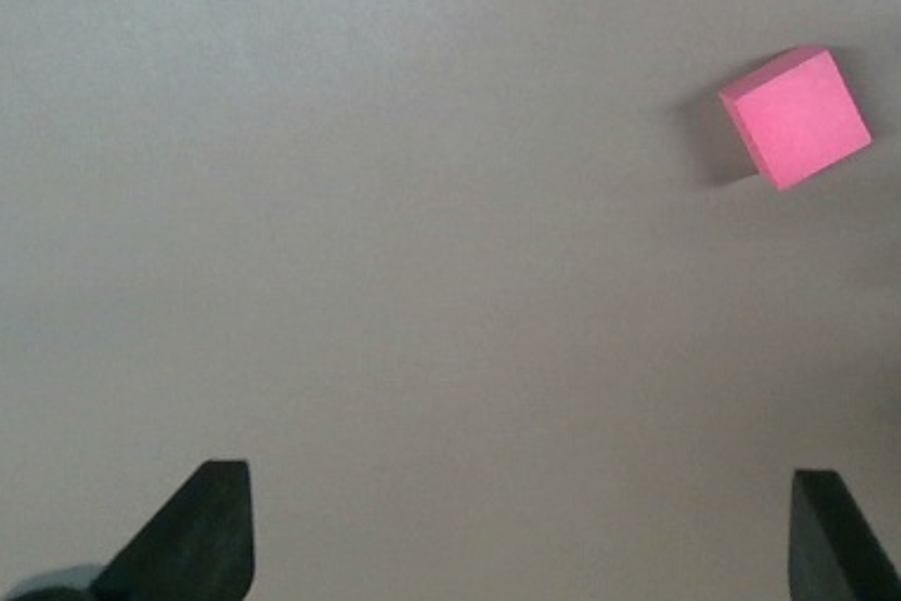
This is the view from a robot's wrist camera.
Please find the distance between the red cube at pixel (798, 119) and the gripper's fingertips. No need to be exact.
approximately 39cm

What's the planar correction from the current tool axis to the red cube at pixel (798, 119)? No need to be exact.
13cm right / 6cm up

